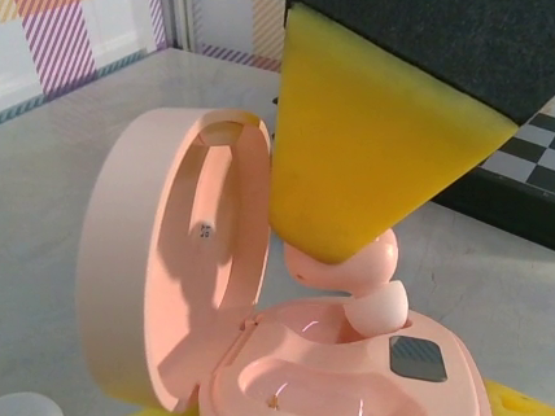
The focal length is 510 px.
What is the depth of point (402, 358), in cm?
7.9
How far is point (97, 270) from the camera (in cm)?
5.4
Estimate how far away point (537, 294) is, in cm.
38.1
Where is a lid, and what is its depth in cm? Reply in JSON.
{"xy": [174, 240], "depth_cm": 7.7}
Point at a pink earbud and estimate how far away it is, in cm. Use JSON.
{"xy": [379, 309], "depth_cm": 9.1}
